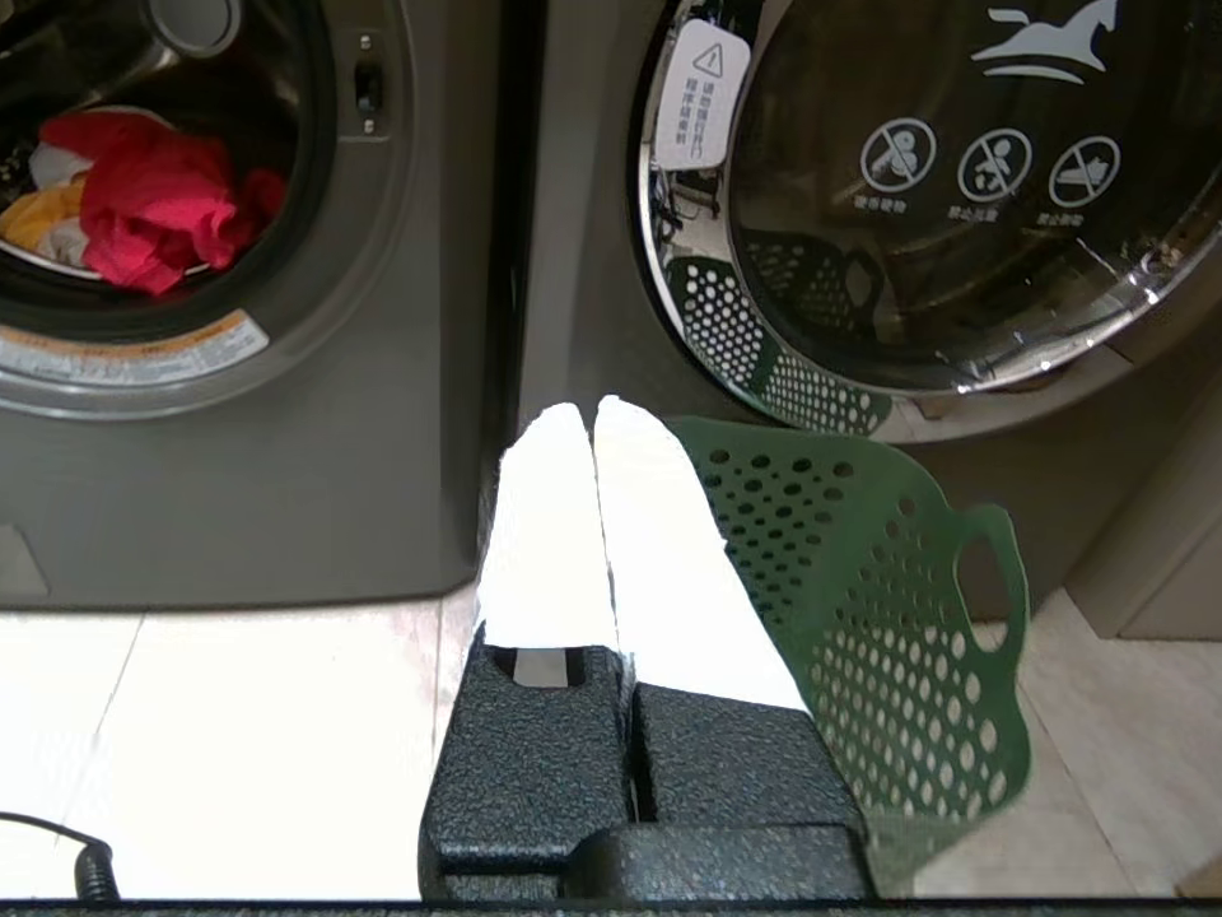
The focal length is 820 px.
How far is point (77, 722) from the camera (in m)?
0.856
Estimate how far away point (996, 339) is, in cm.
72.5
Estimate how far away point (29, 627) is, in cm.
92.5
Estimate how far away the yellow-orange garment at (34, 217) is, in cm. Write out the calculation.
Physical size ~ 9.8 cm
Opposite edges: (8, 240), (83, 177)
Apparent size = sqrt((83 - 8)**2 + (240 - 177)**2) = 98 px
Distance from the camera = focal length * physical size / apparent size = 820 * 9.8 / 98 = 82.0 cm
